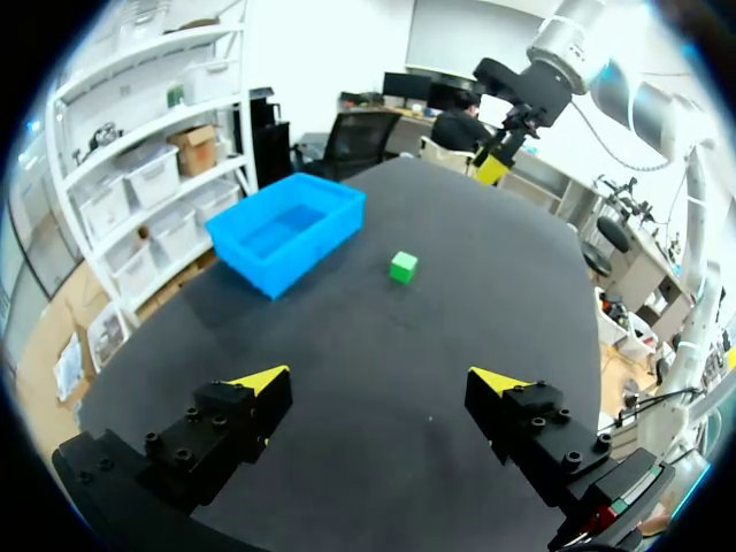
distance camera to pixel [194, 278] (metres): 0.316
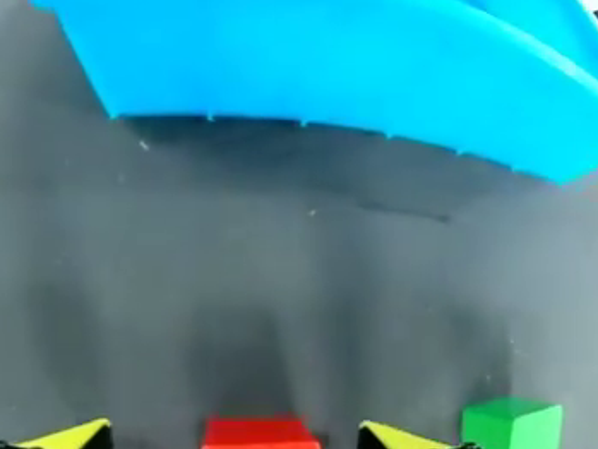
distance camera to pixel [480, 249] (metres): 0.136
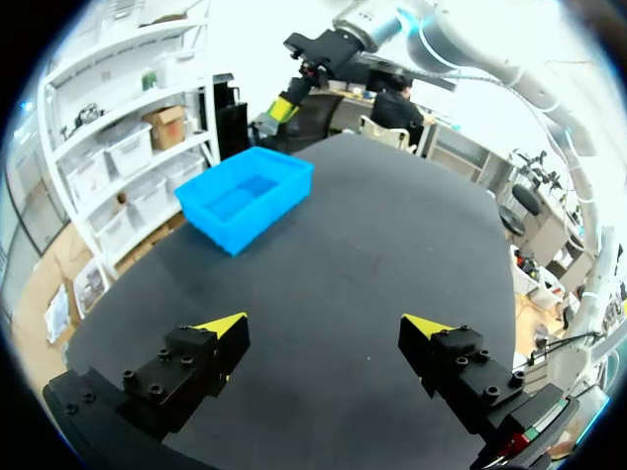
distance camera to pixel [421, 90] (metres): 2.123
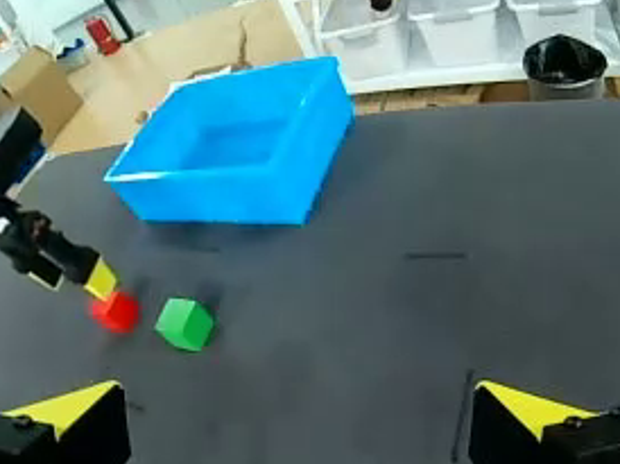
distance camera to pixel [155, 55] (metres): 3.303
